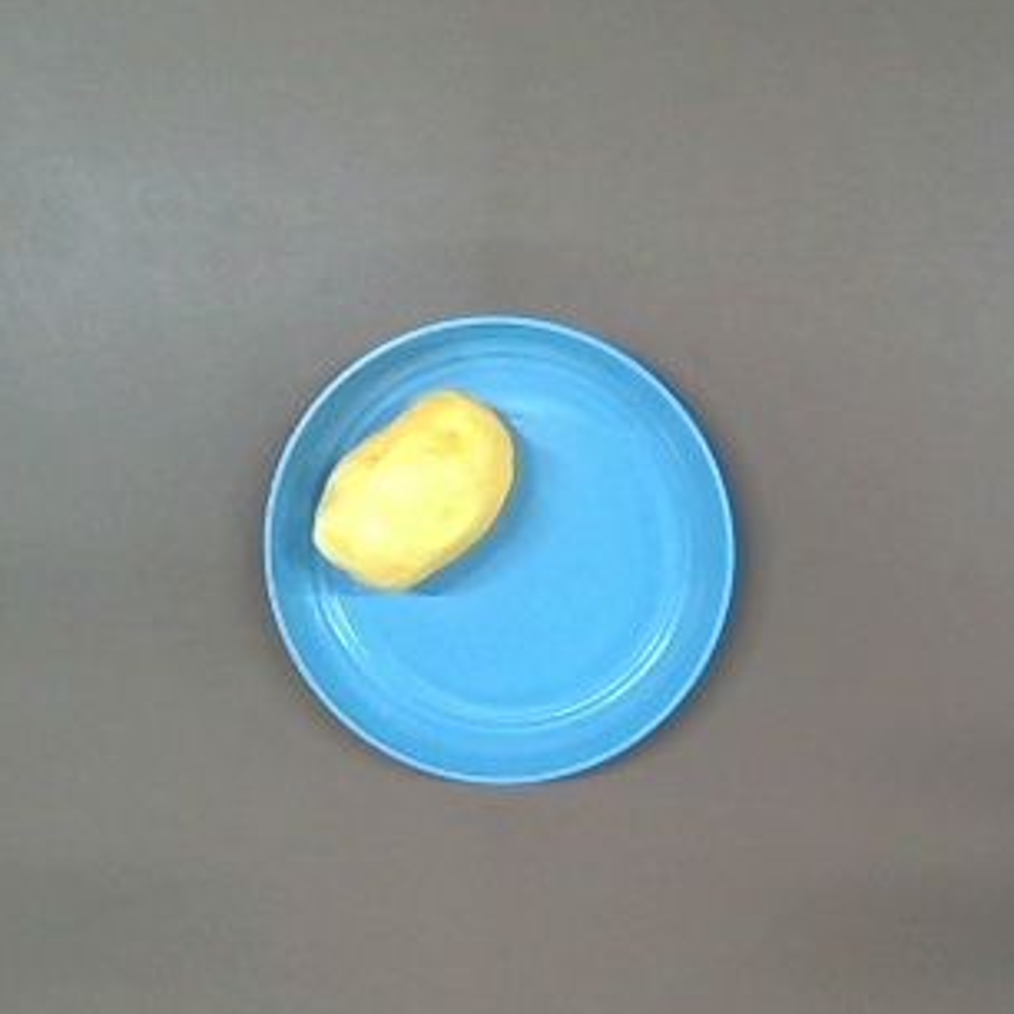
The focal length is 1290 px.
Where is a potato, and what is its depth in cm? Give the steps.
Position in the image: (415, 485)
Edge pixels: (341, 568), (495, 413)
Apparent span = sqrt((495 - 341)^2 + (568 - 413)^2) = 218 px
Physical span ≈ 8.9 cm
Depth = focal length * physical span / apparent span = 1290 * 8.9 / 218 = 52.7 cm
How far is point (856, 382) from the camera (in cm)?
55.8
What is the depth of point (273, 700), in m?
0.58
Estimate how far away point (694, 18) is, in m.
0.54
